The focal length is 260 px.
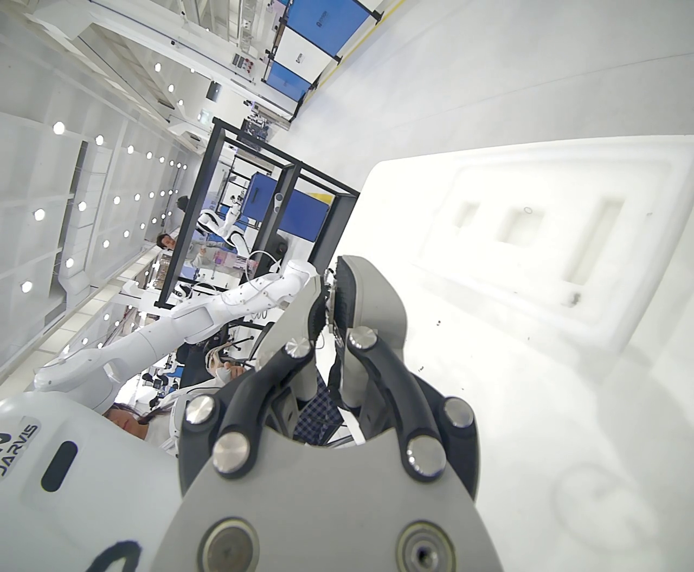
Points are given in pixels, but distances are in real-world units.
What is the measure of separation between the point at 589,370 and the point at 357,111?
3430 mm

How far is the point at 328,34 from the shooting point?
385.3 centimetres

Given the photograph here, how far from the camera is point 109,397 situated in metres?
0.482

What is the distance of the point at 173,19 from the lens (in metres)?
3.519

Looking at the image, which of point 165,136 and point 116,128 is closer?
point 116,128

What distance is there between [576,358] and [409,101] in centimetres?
239.8

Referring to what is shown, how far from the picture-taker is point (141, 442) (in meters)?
0.391

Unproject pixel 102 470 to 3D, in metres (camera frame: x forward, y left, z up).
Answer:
(0.312, 0.314, -0.263)

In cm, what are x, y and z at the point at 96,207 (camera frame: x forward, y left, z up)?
(485.5, 478.0, 131.9)

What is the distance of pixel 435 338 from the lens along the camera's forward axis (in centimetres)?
42.5

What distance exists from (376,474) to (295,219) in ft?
8.214

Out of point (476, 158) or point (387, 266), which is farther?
point (387, 266)

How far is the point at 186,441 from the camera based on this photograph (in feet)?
0.206

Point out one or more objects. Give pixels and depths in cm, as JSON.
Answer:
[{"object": "foam tray", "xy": [542, 178], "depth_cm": 32.0}]

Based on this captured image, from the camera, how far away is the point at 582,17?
955mm

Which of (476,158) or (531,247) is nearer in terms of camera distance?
(531,247)

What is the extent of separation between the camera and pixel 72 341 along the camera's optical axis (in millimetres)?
4503

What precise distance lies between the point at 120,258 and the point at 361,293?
7.626 metres
